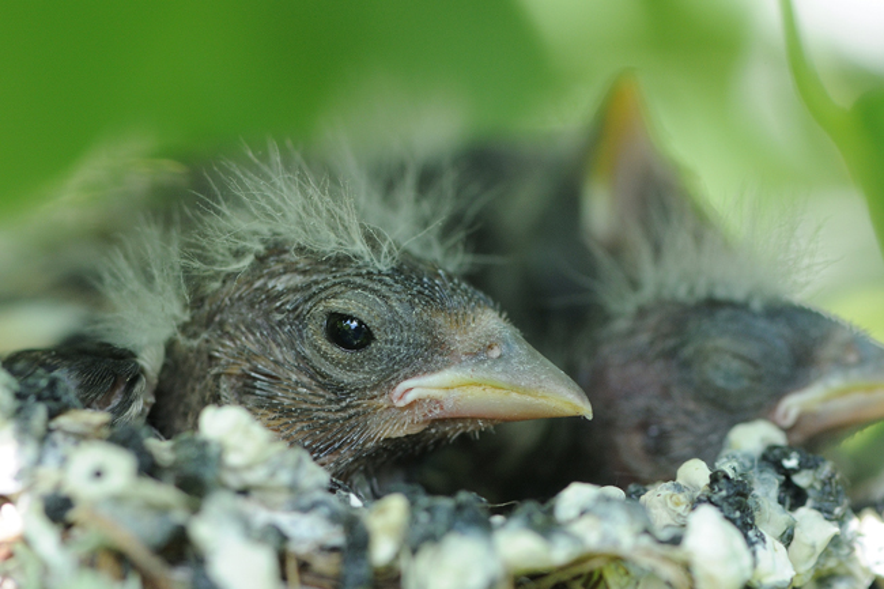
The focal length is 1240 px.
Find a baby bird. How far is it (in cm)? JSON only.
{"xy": [310, 325], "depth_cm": 7.0}
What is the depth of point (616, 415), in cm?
8.6
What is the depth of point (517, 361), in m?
0.068
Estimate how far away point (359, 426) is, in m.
0.070
